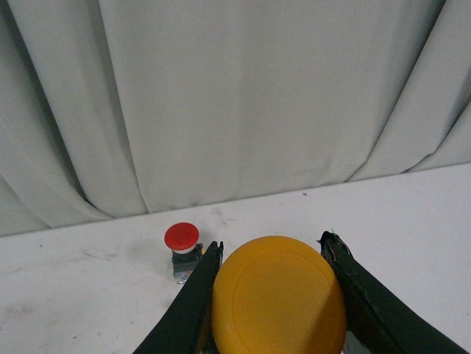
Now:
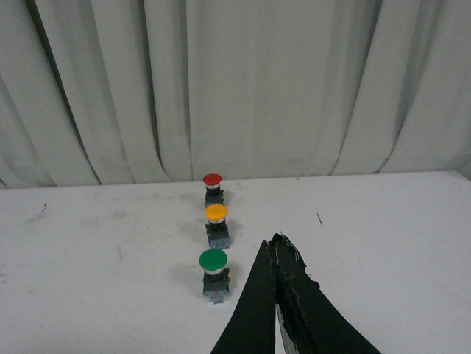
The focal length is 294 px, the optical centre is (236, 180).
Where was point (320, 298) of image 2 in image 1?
on the gripper
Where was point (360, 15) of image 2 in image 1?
out of view
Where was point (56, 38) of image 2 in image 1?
out of view
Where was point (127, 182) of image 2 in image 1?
[36, 229]
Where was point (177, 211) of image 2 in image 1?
[126, 285]
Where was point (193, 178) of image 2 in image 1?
[145, 210]
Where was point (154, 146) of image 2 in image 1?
[66, 177]
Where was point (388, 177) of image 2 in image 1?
[426, 178]
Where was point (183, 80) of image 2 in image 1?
[98, 56]
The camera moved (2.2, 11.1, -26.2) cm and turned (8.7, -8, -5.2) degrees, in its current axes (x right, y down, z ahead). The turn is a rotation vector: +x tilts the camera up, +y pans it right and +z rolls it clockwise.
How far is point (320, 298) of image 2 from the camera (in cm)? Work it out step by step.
Same point in image 1: it moves with the camera, so can't triangulate
Depth by eye: about 7.1 cm
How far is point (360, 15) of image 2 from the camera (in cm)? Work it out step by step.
Same point in image 1: out of view, so can't triangulate
Depth by eye: about 51.5 cm
